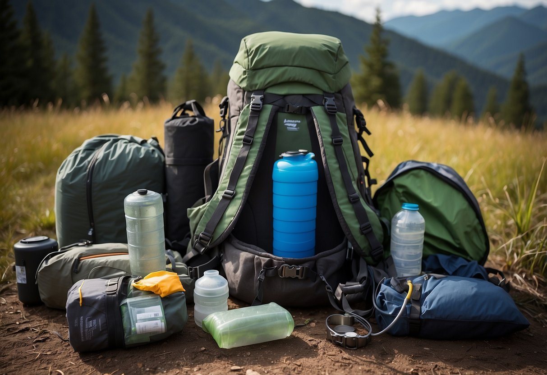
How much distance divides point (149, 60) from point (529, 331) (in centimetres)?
4729

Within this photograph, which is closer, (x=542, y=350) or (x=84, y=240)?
(x=542, y=350)

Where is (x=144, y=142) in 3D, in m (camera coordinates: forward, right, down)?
(3.79, -1.25, -0.44)

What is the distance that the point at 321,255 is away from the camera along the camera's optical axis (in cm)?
301

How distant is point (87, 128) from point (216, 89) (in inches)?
2294

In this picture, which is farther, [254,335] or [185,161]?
[185,161]

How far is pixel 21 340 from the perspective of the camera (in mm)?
2568

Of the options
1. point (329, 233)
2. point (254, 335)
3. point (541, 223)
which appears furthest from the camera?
point (541, 223)

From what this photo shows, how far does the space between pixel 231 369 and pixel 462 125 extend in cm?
911

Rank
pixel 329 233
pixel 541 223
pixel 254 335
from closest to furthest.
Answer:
pixel 254 335, pixel 329 233, pixel 541 223

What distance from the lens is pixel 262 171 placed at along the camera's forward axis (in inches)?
123

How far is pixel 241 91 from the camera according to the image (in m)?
3.23

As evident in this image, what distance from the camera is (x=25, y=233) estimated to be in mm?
4273

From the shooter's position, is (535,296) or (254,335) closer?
(254,335)

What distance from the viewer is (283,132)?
3121 mm

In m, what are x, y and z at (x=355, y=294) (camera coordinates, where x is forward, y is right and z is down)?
(2.93, 0.62, 0.80)

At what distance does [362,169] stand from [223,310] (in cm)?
165

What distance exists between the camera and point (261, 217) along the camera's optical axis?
124 inches

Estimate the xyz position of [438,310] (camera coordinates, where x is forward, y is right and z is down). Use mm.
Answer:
(2574, 1086, 814)

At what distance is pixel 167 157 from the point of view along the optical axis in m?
3.59

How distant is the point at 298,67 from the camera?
3.12 metres

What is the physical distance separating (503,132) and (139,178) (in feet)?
29.0

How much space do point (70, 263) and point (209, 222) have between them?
3.43 feet
